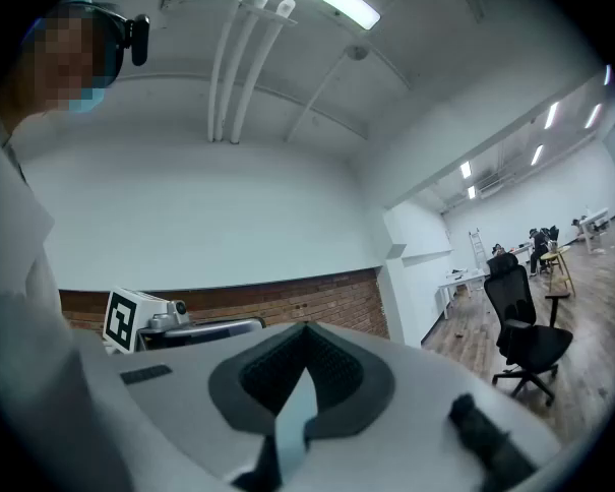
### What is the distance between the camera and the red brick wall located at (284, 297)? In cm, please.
~120 centimetres

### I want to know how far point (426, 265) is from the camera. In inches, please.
~115 inches

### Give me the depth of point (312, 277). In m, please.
~1.27 metres

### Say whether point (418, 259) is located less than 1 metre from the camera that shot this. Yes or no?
no

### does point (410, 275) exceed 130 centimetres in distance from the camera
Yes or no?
yes

